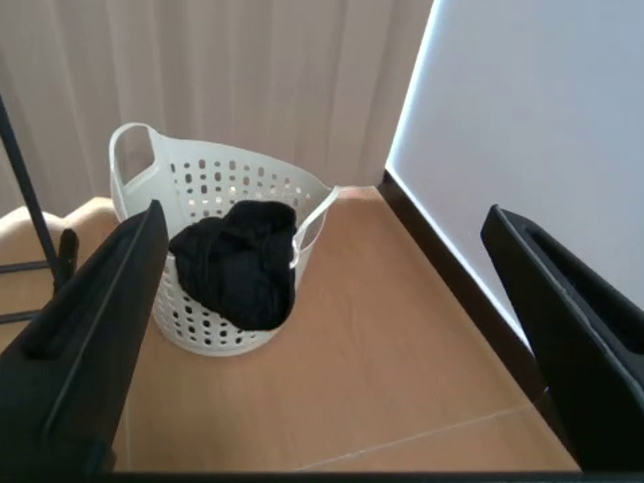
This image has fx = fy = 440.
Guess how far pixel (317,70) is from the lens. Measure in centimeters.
Around 111.6 cm.
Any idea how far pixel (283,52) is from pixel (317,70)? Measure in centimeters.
Around 10.3 cm.
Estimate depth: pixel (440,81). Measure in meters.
Around 1.148 m.
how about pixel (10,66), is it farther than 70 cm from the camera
Yes.
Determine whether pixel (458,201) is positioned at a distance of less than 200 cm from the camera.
Yes.
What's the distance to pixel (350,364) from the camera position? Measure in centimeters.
Around 95.0 cm.
